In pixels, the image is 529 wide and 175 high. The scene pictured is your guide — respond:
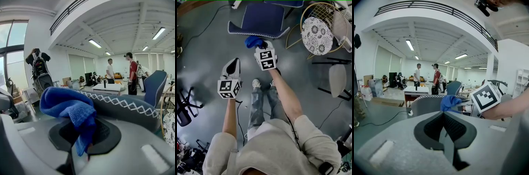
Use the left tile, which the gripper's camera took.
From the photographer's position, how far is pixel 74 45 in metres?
2.933

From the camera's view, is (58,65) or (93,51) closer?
(58,65)

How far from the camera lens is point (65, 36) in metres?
1.858

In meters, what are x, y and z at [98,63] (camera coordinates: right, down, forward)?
(1.213, -2.776, 6.057)

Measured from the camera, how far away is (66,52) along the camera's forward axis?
9.857 feet

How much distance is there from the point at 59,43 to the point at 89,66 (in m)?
3.401

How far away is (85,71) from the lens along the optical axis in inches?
190.15

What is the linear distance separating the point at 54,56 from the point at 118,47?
4570 mm

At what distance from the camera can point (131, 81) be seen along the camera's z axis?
1.482 m

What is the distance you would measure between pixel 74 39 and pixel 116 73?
4.778m

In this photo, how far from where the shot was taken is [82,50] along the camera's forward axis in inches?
150.06

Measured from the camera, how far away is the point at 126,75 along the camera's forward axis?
4572 millimetres

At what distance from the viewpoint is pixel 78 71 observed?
4169 millimetres

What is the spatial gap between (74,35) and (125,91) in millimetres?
3597

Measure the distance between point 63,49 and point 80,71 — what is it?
6.609 feet

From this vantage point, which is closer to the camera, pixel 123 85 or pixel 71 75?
pixel 123 85

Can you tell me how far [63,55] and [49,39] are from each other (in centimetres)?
121.9

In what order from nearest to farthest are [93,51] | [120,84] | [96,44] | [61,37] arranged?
[120,84]
[61,37]
[96,44]
[93,51]

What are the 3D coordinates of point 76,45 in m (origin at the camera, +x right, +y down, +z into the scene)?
(-0.667, -2.597, 2.907)

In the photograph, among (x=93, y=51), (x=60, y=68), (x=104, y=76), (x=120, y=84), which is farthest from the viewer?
(x=104, y=76)

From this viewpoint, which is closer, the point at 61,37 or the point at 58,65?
the point at 61,37

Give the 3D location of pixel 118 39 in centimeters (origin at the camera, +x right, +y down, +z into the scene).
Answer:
(184.1, -280.6, 245.7)

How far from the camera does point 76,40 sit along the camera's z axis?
2.388 metres
